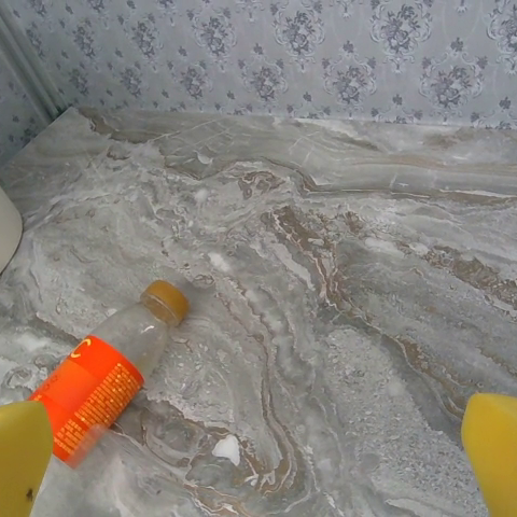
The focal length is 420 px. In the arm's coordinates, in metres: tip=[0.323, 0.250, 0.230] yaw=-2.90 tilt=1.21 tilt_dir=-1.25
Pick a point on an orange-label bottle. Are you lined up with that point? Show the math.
Orange-label bottle: at (100, 386)
Where the gripper would land if lowered straight down: below the picture
Offset right in the picture: about -0.145 m
Offset up in the picture: about 0.102 m
Picture right, in the arm's axes = (cos(yaw), sin(yaw)) = (cos(-2.90), sin(-2.90)) = (-0.971, -0.239)
Picture up, in the arm's axes = (-sin(yaw), cos(yaw)) = (0.239, -0.971)
Move = offset right * picture right + offset up * picture up = -0.145 * (-0.971, -0.239) + 0.102 * (0.239, -0.971) = (0.165, -0.064) m
New position = tip + move = (0.323, 0.250) + (0.165, -0.064) = (0.488, 0.186) m
Length of the move = sqrt(0.165^2 + (-0.064)^2) = 0.177 m
Lined up (within 0.02 m)? 0.177 >= 0.02, so no
